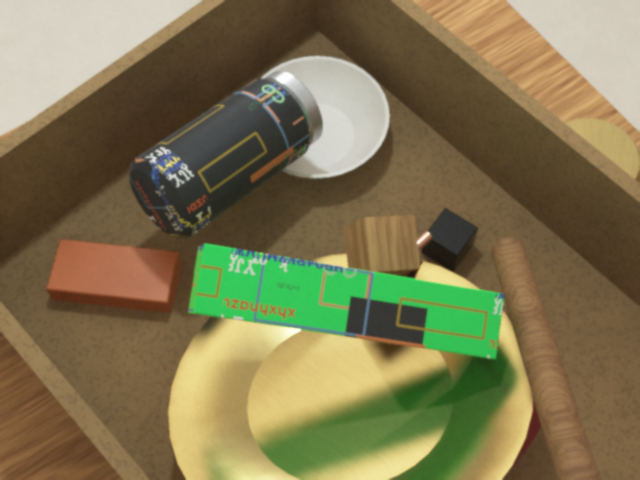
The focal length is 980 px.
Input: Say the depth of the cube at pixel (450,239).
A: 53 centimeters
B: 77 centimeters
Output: B
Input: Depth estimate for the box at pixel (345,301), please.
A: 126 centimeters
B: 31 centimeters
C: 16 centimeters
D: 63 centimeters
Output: D
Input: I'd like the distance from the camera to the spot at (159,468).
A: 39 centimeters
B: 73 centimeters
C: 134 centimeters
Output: B
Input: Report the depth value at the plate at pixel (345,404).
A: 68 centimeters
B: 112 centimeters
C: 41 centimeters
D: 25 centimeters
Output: A
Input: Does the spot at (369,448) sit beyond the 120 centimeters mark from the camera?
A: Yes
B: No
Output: B
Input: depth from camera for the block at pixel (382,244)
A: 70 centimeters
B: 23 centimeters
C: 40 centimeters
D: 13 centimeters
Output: A
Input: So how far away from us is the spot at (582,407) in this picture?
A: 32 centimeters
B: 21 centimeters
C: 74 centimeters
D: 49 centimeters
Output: C
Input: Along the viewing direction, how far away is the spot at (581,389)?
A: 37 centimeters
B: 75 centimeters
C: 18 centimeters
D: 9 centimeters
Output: B
